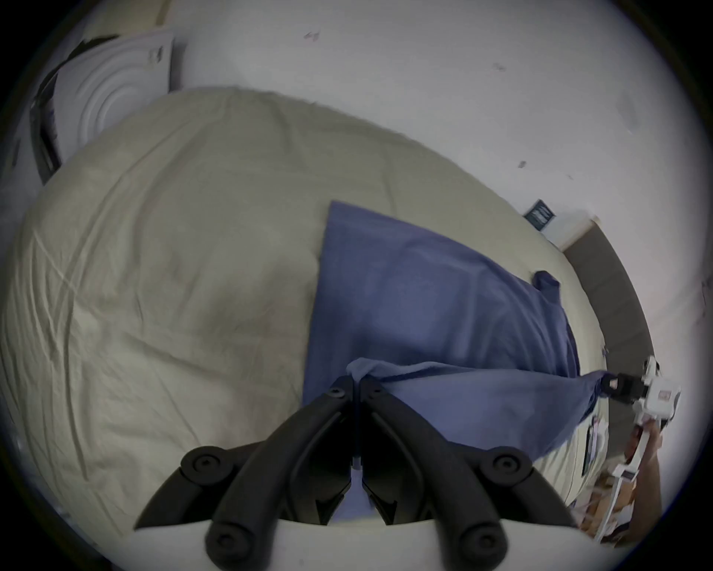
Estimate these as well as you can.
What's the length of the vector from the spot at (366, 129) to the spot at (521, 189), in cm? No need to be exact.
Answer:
About 79 cm, straight-line.
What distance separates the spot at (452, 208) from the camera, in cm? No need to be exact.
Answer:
About 40 cm from the camera.
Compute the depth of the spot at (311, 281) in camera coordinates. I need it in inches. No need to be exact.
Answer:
8 in from the camera.
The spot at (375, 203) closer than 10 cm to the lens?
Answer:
no
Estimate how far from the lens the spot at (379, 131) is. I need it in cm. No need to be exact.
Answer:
It's 53 cm away.
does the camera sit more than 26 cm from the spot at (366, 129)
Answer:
yes
